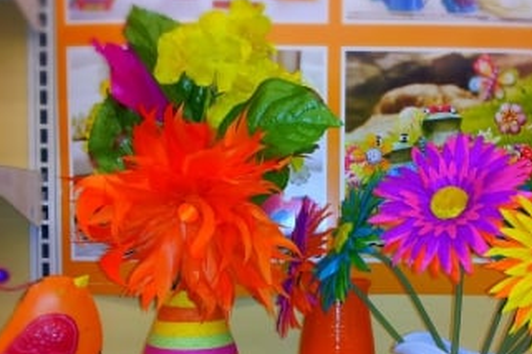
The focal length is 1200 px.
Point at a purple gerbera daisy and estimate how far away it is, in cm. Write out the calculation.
Location: (446, 204)
Opposite edges: (388, 253), (506, 153)
Span in the image = √((506 - 388)² + (253 - 153)²) = 155 px
Actual span ≈ 12.0 cm
Depth = focal length · actual span / span in the image = 1200 · 12.0 / 155 = 92.9 cm
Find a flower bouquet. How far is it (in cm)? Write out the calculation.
Location: (196, 157)
Opposite edges: (163, 303), (216, 12)
Span in the image = √((216 - 163)² + (303 - 12)²) = 296 px
Actual span ≈ 23.3 cm
Depth = focal length · actual span / span in the image = 1200 · 23.3 / 296 = 94.5 cm
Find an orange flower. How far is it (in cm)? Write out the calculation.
Location: (188, 215)
Opposite edges: (93, 174), (280, 273)
Span in the image = √((280 - 93)² + (273 - 174)²) = 212 px
Actual span ≈ 16.4 cm
Depth = focal length · actual span / span in the image = 1200 · 16.4 / 212 = 92.8 cm
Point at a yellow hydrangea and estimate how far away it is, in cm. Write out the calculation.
Location: (222, 55)
Opposite edges: (156, 63), (274, 48)
Span in the image = √((274 - 156)² + (63 - 48)²) = 119 px
Actual span ≈ 9.4 cm
Depth = focal length · actual span / span in the image = 1200 · 9.4 / 119 = 94.8 cm
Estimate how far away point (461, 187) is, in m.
0.935
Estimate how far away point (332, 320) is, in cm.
104.9
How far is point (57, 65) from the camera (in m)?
1.216
